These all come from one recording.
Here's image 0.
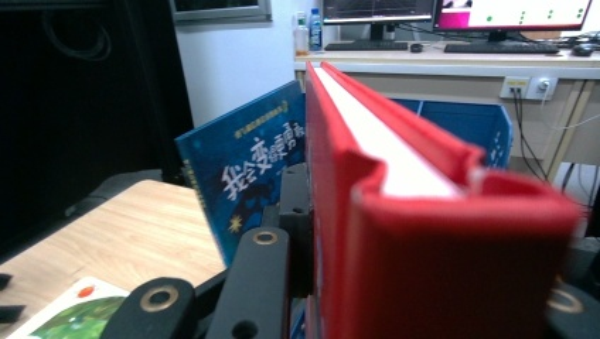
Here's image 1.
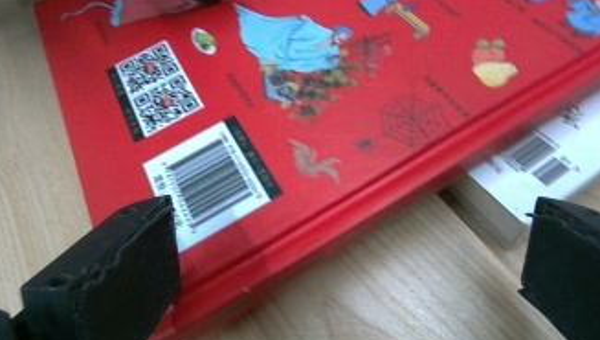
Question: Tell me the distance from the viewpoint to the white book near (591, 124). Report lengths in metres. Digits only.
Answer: 0.11

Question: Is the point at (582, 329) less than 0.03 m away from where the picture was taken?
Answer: no

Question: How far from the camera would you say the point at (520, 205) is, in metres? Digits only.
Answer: 0.10

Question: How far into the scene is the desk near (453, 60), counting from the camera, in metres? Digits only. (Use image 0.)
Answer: 1.31

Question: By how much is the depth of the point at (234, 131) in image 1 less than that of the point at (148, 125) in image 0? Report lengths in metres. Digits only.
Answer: 1.56

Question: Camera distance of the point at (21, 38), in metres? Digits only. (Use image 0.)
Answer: 1.23

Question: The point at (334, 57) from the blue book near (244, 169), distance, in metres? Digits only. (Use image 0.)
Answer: 1.34

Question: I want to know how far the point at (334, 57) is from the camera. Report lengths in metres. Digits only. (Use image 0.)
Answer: 1.51

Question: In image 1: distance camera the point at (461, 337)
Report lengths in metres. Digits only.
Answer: 0.10

